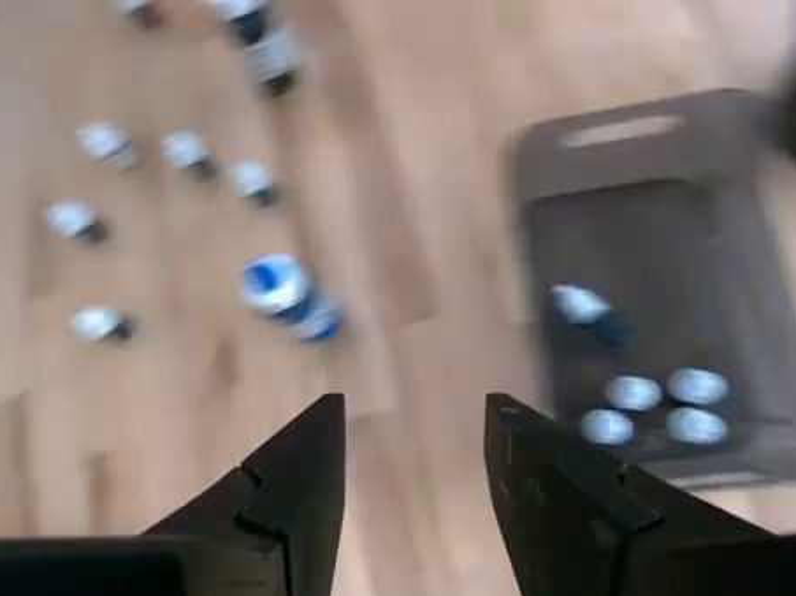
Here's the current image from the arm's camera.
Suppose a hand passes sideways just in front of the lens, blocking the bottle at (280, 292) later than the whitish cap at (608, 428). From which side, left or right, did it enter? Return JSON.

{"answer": "right"}

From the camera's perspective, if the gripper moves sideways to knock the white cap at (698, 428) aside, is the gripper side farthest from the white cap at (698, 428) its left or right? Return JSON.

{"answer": "left"}

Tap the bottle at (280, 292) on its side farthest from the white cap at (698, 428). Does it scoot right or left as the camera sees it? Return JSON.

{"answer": "right"}

